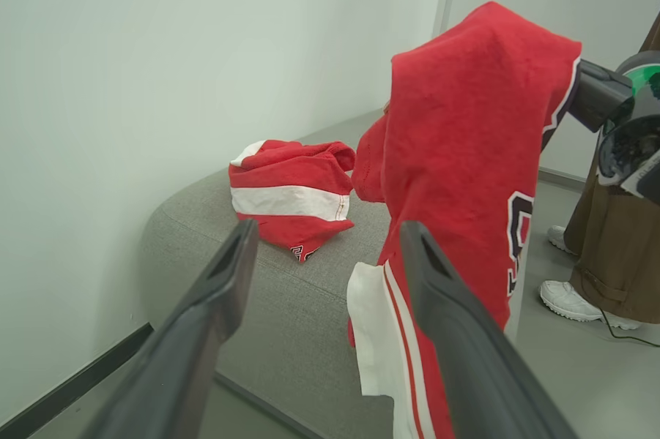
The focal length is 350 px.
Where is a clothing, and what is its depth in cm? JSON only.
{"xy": [289, 181], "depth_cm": 44.8}
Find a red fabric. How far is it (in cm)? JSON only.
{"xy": [449, 148], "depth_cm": 20.3}
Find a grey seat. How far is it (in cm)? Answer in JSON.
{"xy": [286, 364], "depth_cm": 46.0}
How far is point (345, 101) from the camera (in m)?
1.052
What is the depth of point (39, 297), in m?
0.485
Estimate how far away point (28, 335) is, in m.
0.487
